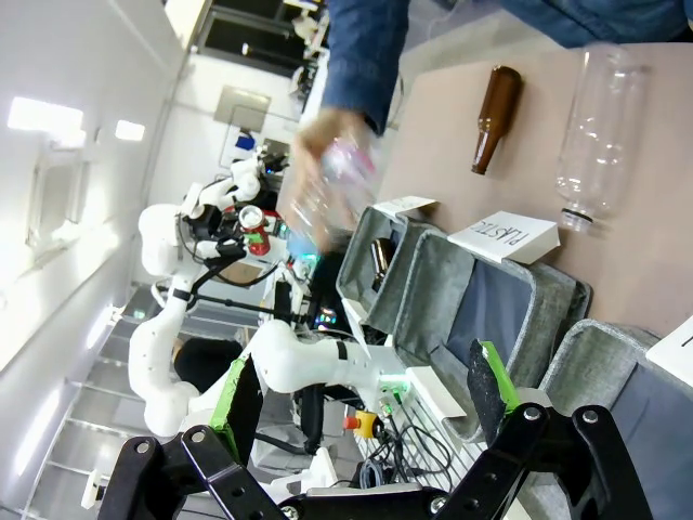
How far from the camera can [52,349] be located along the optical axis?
2.742m

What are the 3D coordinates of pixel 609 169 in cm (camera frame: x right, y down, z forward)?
(32.5, -12.1, 40.4)

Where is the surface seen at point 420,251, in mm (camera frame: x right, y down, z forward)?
(120, -25, 638)

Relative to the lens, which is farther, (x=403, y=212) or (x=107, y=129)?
(x=107, y=129)

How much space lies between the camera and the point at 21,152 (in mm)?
1871

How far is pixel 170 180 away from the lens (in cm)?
514.3

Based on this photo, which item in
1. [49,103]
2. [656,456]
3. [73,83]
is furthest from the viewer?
[73,83]

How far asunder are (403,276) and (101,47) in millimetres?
3421

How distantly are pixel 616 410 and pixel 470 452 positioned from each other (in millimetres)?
448

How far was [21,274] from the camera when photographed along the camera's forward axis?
2131mm

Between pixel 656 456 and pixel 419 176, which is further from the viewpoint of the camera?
pixel 419 176

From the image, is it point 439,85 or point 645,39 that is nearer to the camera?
point 645,39

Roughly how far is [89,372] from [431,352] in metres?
4.086

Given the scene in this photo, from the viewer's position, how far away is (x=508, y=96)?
0.579 m

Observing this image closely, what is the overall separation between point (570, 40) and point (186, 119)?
18.087 ft

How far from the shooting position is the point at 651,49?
1.091 feet

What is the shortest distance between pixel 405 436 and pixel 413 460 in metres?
0.069

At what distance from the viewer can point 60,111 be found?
2190 mm

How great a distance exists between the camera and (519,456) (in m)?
0.081

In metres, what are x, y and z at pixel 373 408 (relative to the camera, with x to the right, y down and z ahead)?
(0.070, 0.382, 1.020)

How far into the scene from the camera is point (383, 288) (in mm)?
718

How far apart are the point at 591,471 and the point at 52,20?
3.132m

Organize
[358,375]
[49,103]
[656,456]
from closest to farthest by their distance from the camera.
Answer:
[656,456] < [358,375] < [49,103]
